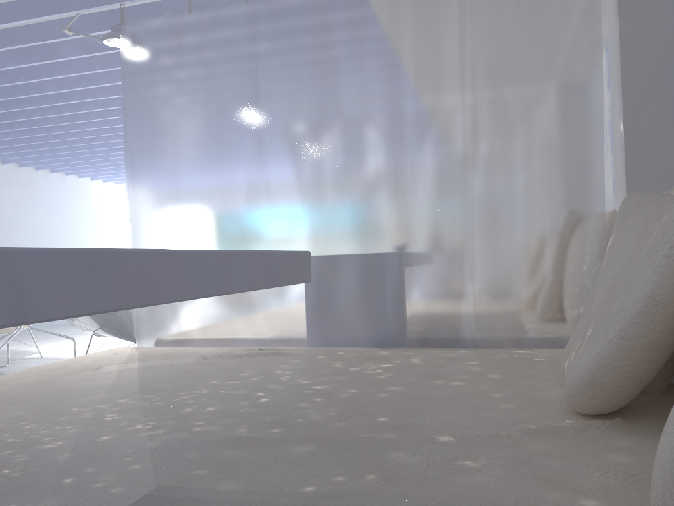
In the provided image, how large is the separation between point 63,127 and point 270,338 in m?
6.09

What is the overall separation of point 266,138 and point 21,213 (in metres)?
8.68

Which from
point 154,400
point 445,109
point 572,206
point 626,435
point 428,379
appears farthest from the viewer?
point 445,109

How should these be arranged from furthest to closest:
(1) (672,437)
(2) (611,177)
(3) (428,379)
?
1. (2) (611,177)
2. (3) (428,379)
3. (1) (672,437)

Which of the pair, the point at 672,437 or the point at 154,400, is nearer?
the point at 672,437

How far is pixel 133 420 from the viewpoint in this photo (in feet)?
4.02

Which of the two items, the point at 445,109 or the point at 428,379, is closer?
the point at 428,379

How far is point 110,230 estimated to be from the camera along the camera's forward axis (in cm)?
1177

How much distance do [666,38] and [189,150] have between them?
1.86m

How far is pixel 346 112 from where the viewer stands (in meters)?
2.35

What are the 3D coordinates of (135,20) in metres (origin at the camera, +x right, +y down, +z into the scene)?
(-0.91, -1.04, 2.62)

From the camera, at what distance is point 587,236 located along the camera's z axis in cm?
210

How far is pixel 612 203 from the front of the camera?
335 centimetres

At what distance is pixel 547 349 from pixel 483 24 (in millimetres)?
1212

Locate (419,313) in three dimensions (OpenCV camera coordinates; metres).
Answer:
(0.32, 0.24, 2.28)

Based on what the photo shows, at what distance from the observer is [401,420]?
117 centimetres

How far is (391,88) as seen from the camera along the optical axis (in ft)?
7.51

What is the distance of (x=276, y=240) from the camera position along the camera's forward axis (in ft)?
8.04

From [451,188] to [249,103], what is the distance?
0.92 meters

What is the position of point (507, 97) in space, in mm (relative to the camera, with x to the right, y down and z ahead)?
(632, -576, 2168)

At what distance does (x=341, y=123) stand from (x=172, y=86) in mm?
795

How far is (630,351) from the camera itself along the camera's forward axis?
3.36 feet

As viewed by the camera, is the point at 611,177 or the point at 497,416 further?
the point at 611,177
